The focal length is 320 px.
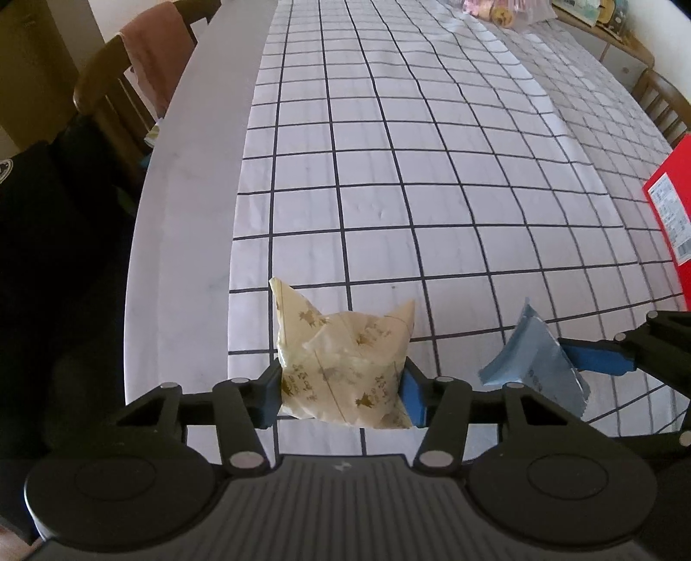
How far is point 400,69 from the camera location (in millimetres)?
290

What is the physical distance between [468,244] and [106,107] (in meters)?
0.60

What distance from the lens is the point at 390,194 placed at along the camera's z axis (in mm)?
220

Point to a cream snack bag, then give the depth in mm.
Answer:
[346,367], 123 mm

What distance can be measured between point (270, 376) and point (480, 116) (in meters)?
0.29

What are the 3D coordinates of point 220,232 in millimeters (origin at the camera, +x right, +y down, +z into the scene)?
(-84, -38, 208)

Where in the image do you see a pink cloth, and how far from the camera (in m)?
(143, 74), 0.452 m

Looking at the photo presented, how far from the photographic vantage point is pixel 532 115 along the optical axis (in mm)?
271

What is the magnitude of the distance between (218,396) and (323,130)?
0.749 feet

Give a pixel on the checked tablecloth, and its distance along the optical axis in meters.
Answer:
(389, 173), 0.228 meters

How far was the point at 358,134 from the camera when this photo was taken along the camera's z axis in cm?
24.4

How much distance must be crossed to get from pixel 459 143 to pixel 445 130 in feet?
0.06

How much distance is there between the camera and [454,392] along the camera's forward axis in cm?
9.4

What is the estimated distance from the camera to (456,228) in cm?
21.0

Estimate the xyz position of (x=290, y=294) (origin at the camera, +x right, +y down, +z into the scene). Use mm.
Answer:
(-22, 3, 135)

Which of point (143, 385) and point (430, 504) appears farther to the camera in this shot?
point (143, 385)

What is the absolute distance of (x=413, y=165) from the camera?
0.23m

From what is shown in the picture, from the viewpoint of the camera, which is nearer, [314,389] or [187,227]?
[314,389]

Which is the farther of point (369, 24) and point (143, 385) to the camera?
point (369, 24)

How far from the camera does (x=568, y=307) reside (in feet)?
0.62

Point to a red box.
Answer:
(674, 216)
